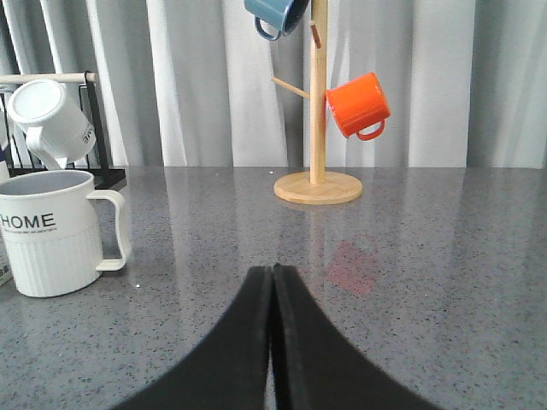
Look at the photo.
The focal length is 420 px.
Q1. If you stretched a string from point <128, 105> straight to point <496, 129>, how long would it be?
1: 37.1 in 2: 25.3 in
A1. 2

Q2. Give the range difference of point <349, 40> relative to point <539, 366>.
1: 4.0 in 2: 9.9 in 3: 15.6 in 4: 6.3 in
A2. 3

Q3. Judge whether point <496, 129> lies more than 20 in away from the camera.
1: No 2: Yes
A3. 2

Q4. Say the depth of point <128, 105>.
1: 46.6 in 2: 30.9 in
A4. 2

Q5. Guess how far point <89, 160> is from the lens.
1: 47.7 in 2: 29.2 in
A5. 2

